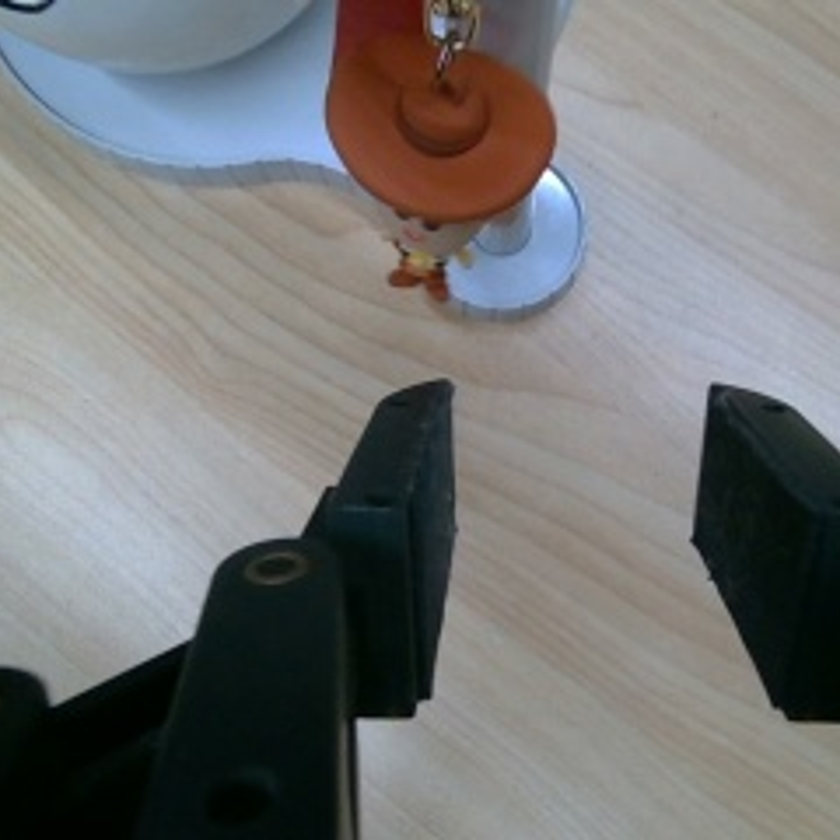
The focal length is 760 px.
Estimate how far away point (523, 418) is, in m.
0.262
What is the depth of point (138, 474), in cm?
25.4
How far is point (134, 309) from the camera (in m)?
0.261
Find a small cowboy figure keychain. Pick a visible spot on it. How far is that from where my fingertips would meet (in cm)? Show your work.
Where the fingertips would meet: at (576, 464), depth ≈ 11.2 cm
Small cowboy figure keychain: at (442, 131), depth ≈ 14.0 cm
Ahead = object depth - fingertip depth = 14.0 - 11.2 = 2.8 cm
Right of the fingertips ≈ -2.2 cm
Down from the fingertips ≈ -6.0 cm
Straight-line distance = √(ahead² + right² + down²) = √(2.8² + (-2.2)² + (-6.0)²) = 7.0 cm
